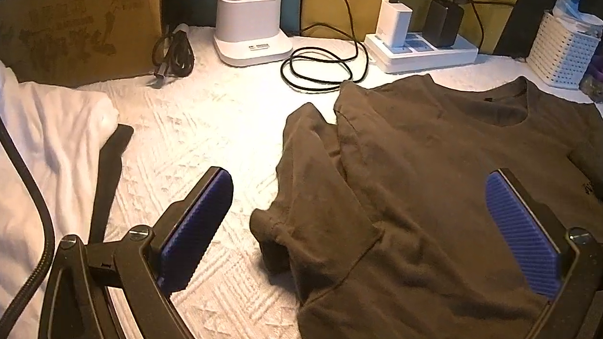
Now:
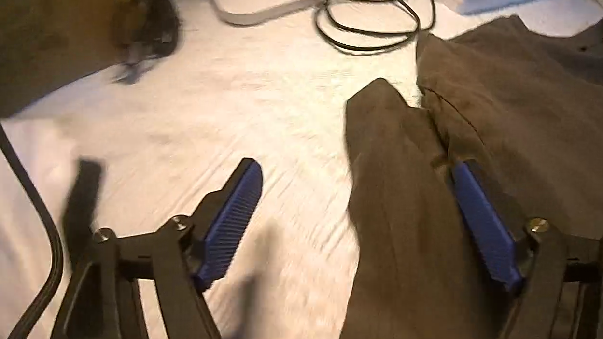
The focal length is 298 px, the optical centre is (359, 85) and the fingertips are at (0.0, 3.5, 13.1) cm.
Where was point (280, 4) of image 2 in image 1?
[260, 55]
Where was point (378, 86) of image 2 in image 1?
[307, 107]
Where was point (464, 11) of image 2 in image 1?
[390, 71]
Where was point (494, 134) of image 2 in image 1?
[381, 150]
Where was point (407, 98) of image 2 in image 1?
[329, 120]
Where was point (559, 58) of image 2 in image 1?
[461, 105]
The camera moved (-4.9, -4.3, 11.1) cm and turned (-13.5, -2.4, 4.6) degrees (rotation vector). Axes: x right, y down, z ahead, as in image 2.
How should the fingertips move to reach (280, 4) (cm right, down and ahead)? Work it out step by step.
Match in image 1: (260, 55)
Lens distortion: too large to triangulate
Estimated depth ≈ 23.6 cm
Right of the camera ≈ -6.6 cm
Down from the camera ≈ -6.8 cm
Offset = (right, down, depth) - fingertips = (-6.6, -6.8, 23.6) - (0.0, 3.5, 13.1) = (-6.6, -10.3, 10.5) cm
Would the fingertips close on that exact spot? no
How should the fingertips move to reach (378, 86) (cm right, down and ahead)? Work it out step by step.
Match in image 1: (307, 107)
Lens distortion: small
With the camera's turn undone = (307, 107) rotated by (13.5, 2.4, -4.6) degrees = (319, 40)
Disparity in x = 319 - 378 = -59 px
Pixels from centre = 319 - 359 = -40 px
Depth = (focal length * move right - pixels from centre * move ahead) / disparity = (298 * (-4.9) - (-40) * 11.1) / (-59) = (-1460.2 - (-444)) / (-59) = -1016.2 / (-59) = 17.2 cm
Right of the camera = (x - centre x) * depth / focal length = (378 - 359) * 17.2 / 298 = 1.1 cm
Down from the camera = (y - centre y) * depth / focal length = (86 - 85) * 17.2 / 298 = 0.1 cm
Offset = (right, down, depth) - fingertips = (1.1, 0.1, 17.2) - (0.0, 3.5, 13.1) = (1.1, -3.4, 4.1) cm
Would the fingertips close on that exact spot? no
